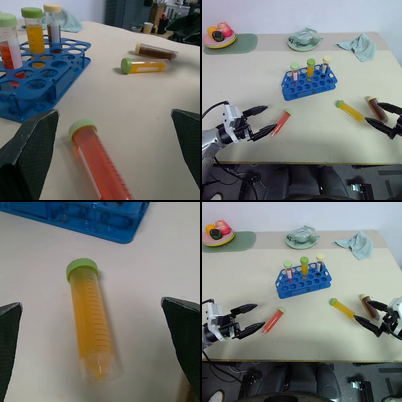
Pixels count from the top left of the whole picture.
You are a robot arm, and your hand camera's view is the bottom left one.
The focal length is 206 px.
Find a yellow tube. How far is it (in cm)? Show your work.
Position in the image: (91, 317)
Edge pixels: (81, 258), (101, 380)
Apparent span = √((101 - 81)² + (380 - 258)²) = 124 px
Physical span ≈ 11.5 cm
Distance = focal length × physical span / apparent span = 206 × 11.5 / 124 = 19.1 cm
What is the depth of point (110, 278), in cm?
23.3
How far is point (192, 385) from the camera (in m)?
0.076
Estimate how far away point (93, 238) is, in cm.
28.6
